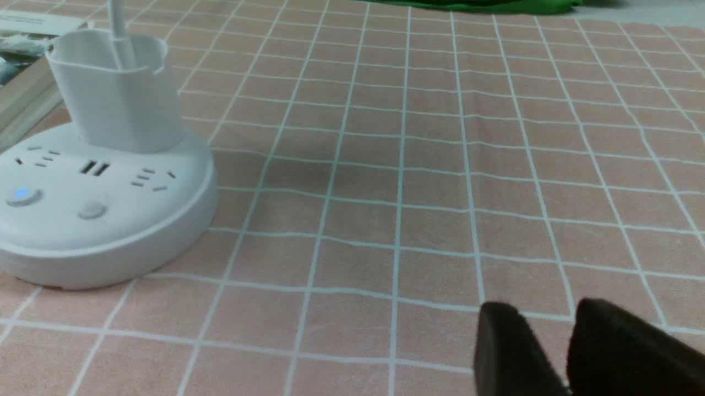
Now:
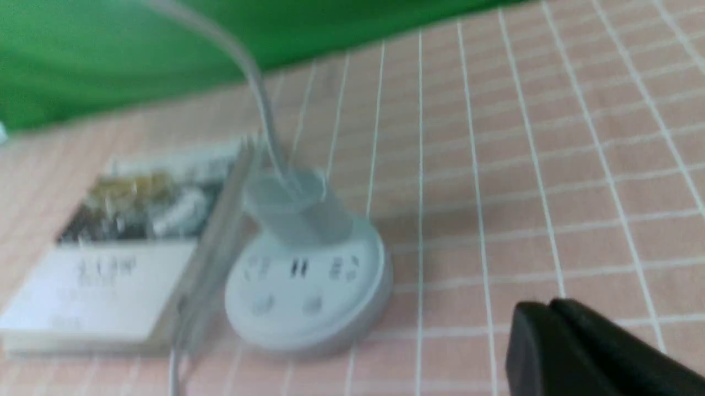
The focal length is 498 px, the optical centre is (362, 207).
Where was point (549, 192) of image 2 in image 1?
[407, 170]
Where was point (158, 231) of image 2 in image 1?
out of view
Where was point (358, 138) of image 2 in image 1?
[226, 71]
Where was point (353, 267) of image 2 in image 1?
[166, 180]
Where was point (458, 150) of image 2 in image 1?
[329, 111]
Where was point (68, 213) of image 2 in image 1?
out of view
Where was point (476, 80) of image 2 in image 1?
[367, 56]
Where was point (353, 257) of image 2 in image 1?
[170, 173]
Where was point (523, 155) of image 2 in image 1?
[392, 133]
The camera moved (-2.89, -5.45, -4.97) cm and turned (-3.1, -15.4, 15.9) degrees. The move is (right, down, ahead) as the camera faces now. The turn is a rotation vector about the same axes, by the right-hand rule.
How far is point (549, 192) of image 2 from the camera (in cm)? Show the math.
In image 1: (407, 170)
Lens distortion: small
With the camera's turn undone = (407, 170) rotated by (3.1, 15.4, -15.9) degrees = (531, 109)
Disparity in y = 109 − 192 = -83 px
Pixels from centre = 109 − 207 = -98 px
Depth = (focal length × move down − pixels from centre × move ahead) ÷ disparity = (498 × (-5.45) − (-98) × (-4.97)) ÷ (-83) = (-2714.1 − 487.06) ÷ (-83) = -3201.16 ÷ (-83) = 38.6 cm
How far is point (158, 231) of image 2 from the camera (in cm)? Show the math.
In image 1: out of view, so can't triangulate
Depth ≈ 46.3 cm
